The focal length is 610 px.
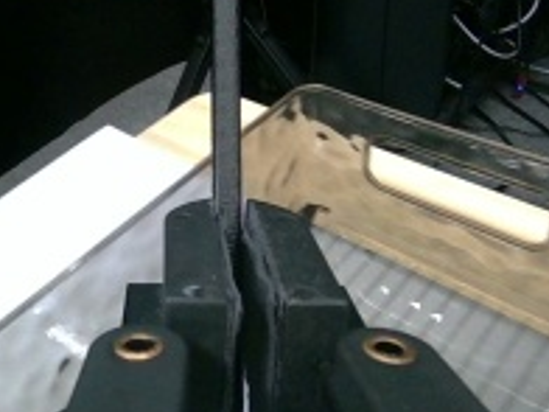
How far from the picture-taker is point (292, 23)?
1.35m

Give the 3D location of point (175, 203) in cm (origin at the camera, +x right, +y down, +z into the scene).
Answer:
(-4.1, -0.1, 24.9)

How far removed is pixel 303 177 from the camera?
0.33 meters

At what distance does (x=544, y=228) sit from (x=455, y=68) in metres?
1.21

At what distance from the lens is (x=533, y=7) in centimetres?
141.1

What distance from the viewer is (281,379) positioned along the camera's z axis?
2.97 inches

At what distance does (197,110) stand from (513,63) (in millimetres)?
1193

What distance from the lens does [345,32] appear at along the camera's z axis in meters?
1.31

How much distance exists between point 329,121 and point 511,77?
1.38m

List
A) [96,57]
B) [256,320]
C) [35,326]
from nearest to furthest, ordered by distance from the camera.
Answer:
[256,320] → [35,326] → [96,57]

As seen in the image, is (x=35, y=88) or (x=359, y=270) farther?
(x=35, y=88)

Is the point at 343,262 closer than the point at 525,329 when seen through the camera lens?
No

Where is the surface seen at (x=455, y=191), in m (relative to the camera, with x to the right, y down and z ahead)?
(0.083, -0.007, 0.305)

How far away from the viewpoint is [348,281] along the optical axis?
300 millimetres

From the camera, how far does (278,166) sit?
0.31m

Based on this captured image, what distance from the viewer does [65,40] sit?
4.089 ft

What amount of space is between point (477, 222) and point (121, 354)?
0.805 ft

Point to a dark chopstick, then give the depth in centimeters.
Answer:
(225, 37), 10.2 centimeters
